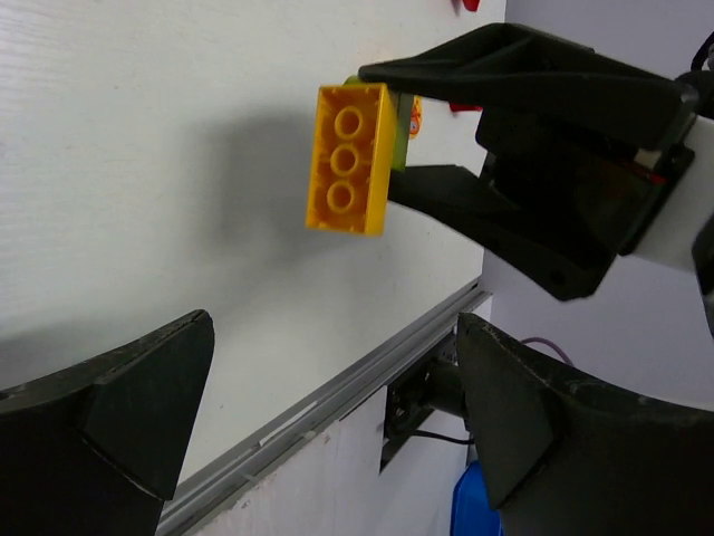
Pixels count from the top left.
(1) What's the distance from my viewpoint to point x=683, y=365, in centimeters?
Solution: 66.2 centimeters
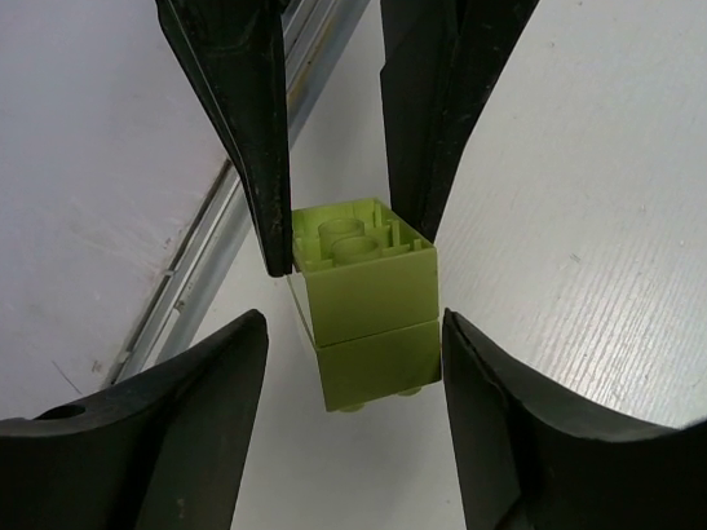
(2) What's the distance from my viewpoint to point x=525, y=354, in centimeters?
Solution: 29.7 centimeters
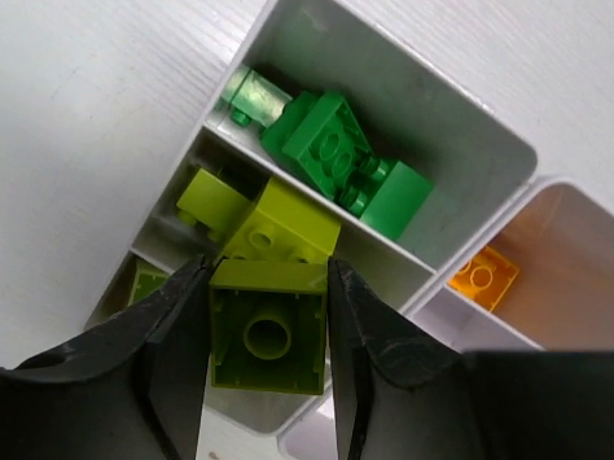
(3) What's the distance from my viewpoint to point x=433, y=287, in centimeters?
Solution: 17.8 centimeters
